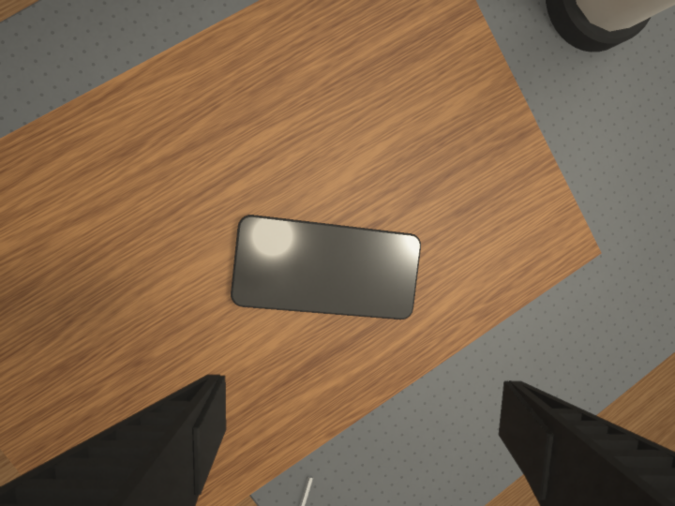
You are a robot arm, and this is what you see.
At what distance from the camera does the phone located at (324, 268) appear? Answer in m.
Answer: 0.355 metres
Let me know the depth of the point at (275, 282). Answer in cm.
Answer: 34.8 centimetres
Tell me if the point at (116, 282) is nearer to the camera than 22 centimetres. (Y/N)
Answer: N
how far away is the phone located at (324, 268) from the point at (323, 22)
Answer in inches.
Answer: 7.3 inches
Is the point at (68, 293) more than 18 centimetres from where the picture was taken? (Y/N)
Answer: Y
